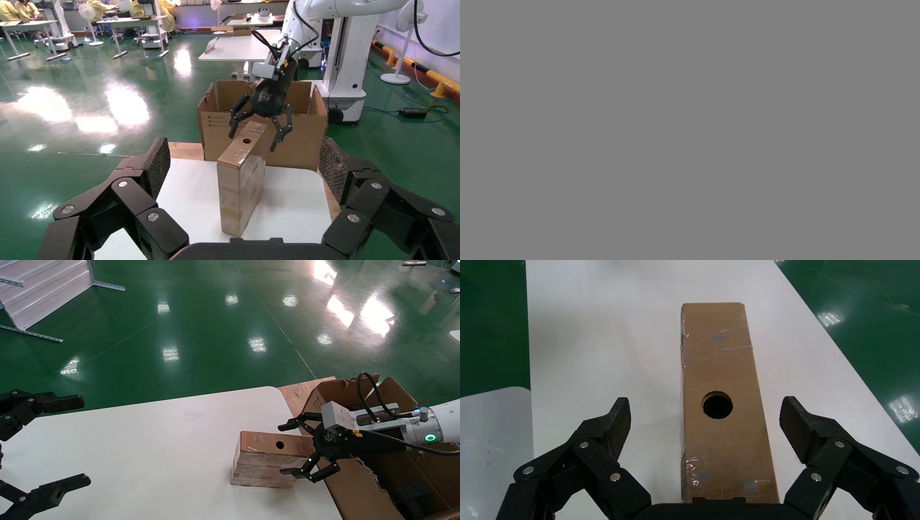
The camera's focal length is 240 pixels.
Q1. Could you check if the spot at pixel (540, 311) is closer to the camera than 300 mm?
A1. no

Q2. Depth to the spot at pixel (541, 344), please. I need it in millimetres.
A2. 427 mm

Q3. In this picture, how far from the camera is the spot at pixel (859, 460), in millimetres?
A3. 96 mm

